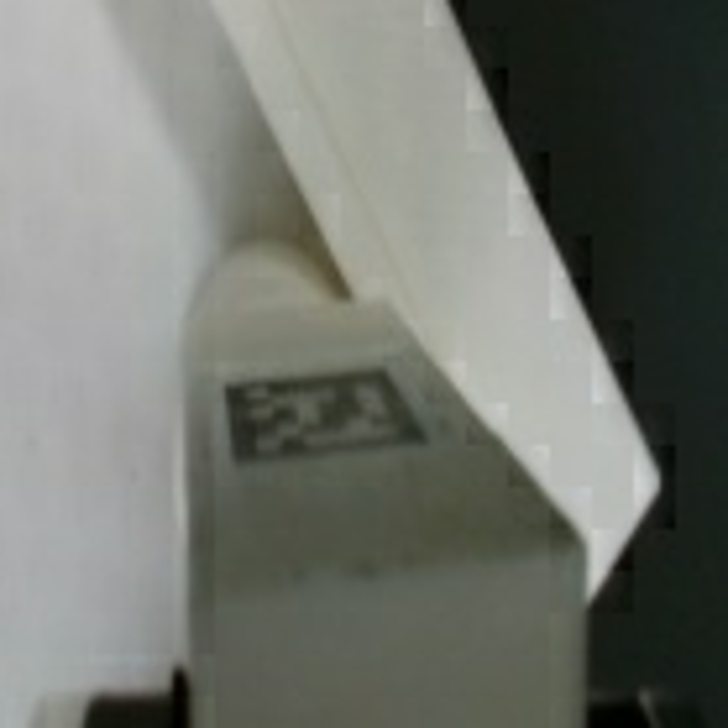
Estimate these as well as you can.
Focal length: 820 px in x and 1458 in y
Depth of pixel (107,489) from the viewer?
Around 15 centimetres
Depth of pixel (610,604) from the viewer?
Around 18 centimetres
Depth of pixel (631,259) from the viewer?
Around 17 centimetres
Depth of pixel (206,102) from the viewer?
Around 14 centimetres
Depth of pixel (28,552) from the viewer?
Around 15 centimetres
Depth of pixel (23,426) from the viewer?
Around 15 centimetres
